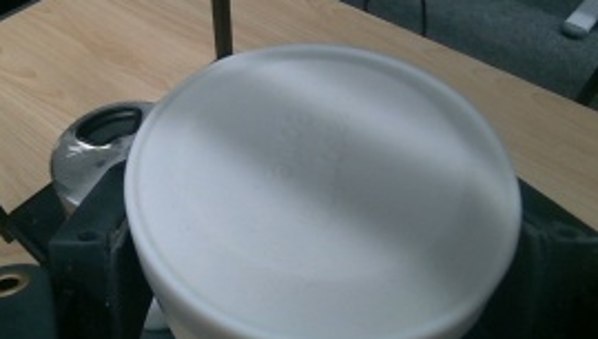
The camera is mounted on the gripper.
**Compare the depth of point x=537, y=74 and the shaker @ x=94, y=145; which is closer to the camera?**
shaker @ x=94, y=145

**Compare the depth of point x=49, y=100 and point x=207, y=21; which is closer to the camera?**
point x=49, y=100

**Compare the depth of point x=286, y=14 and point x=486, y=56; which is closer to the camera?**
point x=286, y=14

